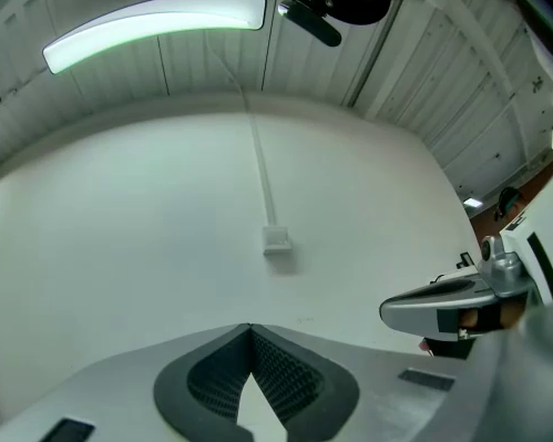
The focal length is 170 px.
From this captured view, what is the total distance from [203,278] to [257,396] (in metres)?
0.375

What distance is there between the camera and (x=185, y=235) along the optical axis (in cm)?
48.7

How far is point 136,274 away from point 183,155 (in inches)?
20.62

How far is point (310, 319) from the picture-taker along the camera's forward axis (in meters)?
0.450

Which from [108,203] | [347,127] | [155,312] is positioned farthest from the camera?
[347,127]

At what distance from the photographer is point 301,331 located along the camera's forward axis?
0.426m

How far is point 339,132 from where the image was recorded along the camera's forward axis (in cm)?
102.6

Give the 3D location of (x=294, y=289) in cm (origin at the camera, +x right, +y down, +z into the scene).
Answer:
(5.8, 20.8, 48.4)

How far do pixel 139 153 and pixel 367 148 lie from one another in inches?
50.59

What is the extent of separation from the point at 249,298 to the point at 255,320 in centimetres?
6.6

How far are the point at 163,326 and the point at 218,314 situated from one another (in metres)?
0.167

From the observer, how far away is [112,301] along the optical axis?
0.325m

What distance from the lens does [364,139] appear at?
1.078 metres

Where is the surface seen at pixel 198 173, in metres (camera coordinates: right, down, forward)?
(-0.303, -0.198, 0.619)

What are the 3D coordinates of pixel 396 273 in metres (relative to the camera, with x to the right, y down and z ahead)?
(0.500, 0.199, 0.609)

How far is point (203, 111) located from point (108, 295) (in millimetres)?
1032

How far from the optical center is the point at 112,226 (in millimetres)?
433

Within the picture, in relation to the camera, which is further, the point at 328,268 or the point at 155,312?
the point at 328,268

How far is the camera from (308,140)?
2.910 ft

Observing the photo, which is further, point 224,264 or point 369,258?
point 369,258

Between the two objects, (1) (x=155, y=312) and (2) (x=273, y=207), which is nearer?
(1) (x=155, y=312)

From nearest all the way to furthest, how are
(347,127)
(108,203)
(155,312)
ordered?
1. (155,312)
2. (108,203)
3. (347,127)

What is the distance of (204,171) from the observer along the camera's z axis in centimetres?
63.0
